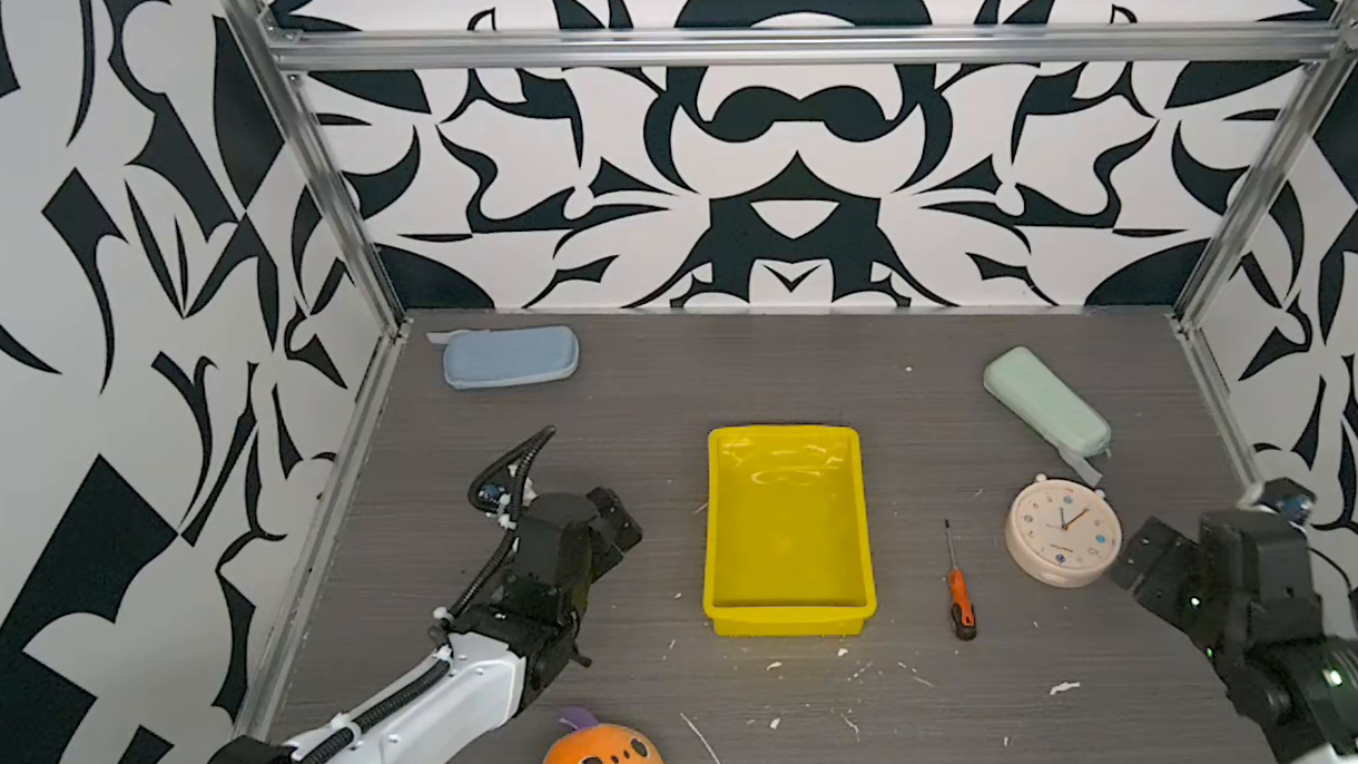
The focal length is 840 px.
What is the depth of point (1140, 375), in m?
1.182
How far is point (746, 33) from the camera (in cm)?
96.5
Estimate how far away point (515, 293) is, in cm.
125.9
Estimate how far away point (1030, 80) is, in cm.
100.9
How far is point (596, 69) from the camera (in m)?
0.992
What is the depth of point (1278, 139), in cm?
103.9
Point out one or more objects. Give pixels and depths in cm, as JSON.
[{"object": "orange handled screwdriver", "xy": [963, 617], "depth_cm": 91.4}, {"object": "aluminium frame rail", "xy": [281, 48], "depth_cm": 93.9}, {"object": "yellow plastic bin", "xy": [788, 550], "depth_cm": 99.3}, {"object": "blue glasses case", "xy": [509, 355], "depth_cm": 114.6}, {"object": "pink round clock", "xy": [1060, 532], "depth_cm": 98.0}, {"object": "green glasses case", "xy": [1026, 382], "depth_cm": 112.7}]
